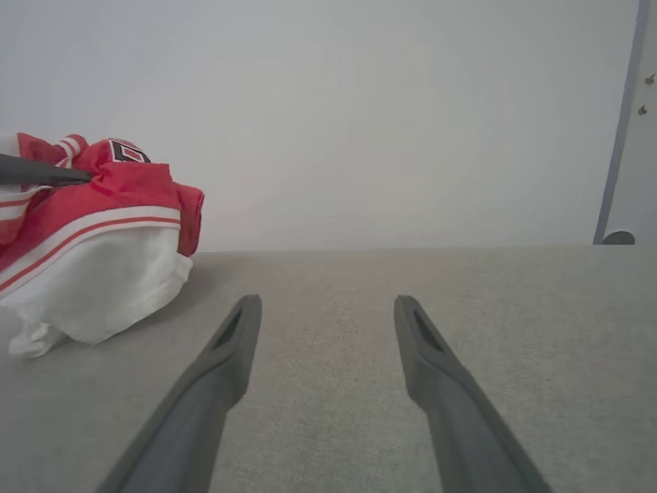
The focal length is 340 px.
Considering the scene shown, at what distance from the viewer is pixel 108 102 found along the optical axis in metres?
0.568

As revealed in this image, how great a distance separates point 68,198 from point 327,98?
13.90 inches

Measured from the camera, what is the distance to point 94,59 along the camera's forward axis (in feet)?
1.756

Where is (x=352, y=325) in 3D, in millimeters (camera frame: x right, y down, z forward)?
(18, 62, 266)

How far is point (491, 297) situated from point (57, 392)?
354 millimetres

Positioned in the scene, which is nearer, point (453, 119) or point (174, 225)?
point (174, 225)

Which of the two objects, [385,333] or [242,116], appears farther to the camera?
[242,116]

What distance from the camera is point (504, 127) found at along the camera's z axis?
0.454 m

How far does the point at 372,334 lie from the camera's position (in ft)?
0.833

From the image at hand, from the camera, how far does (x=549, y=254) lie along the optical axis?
1.037 feet

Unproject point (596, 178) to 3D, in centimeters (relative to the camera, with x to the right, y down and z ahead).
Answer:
(36.2, -9.2, 45.5)

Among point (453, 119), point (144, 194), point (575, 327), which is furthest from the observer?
point (453, 119)

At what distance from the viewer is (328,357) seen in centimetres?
24.1

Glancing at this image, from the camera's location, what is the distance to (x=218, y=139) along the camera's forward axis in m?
0.560

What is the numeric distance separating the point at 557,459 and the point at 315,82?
0.485 m

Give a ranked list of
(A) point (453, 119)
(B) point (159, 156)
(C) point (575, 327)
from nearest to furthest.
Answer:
(C) point (575, 327) < (A) point (453, 119) < (B) point (159, 156)

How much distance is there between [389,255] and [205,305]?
0.194 meters

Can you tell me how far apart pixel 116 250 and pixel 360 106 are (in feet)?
1.203

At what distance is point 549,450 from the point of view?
16.4 centimetres

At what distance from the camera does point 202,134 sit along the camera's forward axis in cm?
56.1

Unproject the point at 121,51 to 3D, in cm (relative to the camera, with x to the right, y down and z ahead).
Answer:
(-32.8, -30.9, 52.0)

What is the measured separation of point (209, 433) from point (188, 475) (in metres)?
0.010

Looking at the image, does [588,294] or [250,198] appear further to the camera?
[250,198]
